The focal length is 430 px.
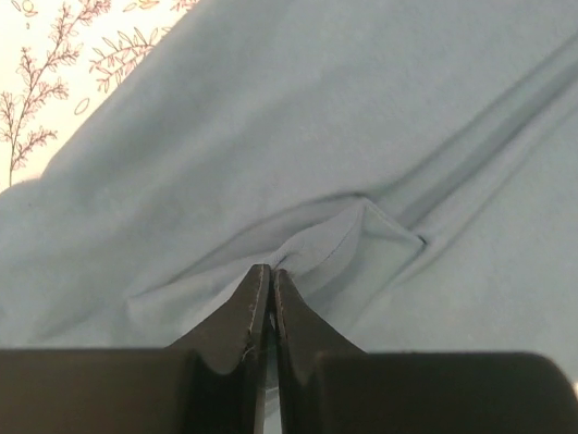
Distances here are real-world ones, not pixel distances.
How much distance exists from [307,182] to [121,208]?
0.09 metres

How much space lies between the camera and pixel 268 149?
0.20 meters

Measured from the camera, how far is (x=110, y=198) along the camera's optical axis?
0.21 meters

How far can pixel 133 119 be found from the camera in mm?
198

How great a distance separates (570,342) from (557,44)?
133 millimetres

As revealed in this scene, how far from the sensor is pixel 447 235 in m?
0.19

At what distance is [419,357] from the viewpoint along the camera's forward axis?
3.4 cm

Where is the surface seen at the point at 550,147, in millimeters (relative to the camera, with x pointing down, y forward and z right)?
(-31, 193, 116)

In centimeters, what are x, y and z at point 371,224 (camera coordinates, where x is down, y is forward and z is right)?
(0.3, 19.4, 3.7)

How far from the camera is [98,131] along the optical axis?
20.0 centimetres

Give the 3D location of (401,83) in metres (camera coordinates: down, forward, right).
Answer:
(-0.061, 0.196, 0.051)

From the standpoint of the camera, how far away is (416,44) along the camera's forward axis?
194 mm

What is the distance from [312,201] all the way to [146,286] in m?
0.10

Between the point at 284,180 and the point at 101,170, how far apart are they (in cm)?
8.9

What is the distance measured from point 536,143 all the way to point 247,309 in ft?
0.52

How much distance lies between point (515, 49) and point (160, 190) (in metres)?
0.17

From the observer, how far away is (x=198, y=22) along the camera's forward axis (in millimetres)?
197

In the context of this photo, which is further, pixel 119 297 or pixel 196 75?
pixel 119 297

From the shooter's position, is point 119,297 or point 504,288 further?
point 119,297

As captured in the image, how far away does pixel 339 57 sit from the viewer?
0.646 feet
